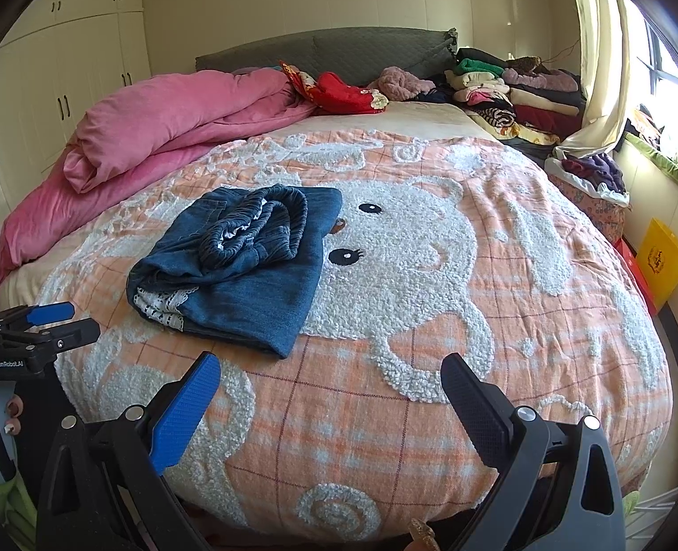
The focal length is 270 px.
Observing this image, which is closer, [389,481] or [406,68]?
[389,481]

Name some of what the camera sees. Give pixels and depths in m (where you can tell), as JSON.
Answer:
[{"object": "yellow bag", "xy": [660, 263]}, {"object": "rolled pink duvet", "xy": [169, 121], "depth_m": 0.486}]

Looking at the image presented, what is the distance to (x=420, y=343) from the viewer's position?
0.639 feet

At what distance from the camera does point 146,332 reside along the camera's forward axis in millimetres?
218

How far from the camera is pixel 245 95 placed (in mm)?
733

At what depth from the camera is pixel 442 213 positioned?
33.1cm

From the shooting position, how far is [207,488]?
0.480 ft

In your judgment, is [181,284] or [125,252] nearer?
[181,284]

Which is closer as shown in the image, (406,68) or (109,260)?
(109,260)

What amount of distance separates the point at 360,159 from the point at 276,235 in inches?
11.98

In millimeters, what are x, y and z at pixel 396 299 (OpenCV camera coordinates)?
(49, 20, 226)

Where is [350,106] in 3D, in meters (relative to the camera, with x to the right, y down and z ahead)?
(0.049, -0.680, 0.946)

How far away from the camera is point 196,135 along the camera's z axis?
62.5 centimetres

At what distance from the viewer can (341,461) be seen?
0.147 m

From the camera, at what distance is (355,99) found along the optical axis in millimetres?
930

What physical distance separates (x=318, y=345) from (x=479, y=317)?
0.444ft

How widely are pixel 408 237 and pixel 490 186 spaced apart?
234mm

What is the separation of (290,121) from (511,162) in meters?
0.769
